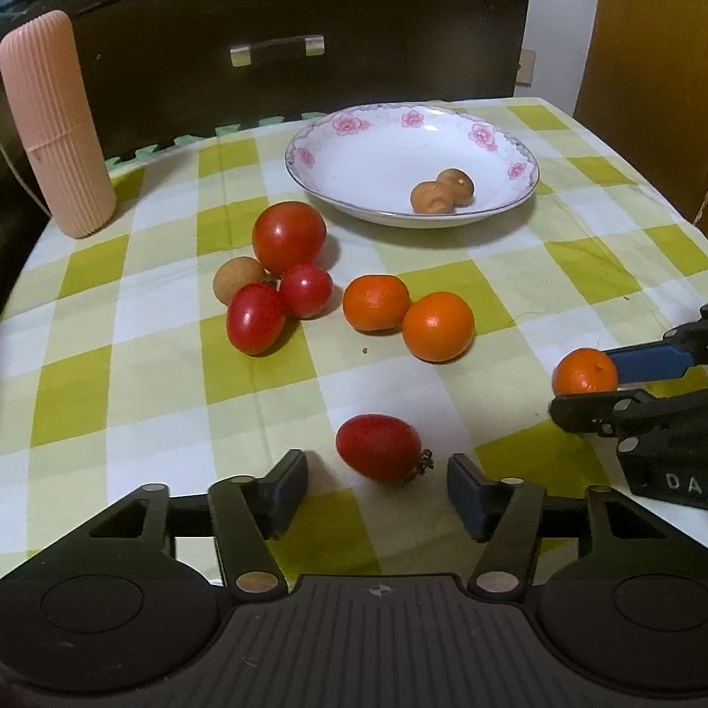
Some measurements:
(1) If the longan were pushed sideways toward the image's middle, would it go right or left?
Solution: Right
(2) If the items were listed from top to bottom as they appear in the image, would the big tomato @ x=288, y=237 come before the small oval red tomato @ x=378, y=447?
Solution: Yes
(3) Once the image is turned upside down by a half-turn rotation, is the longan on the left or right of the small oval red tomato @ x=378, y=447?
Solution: Right
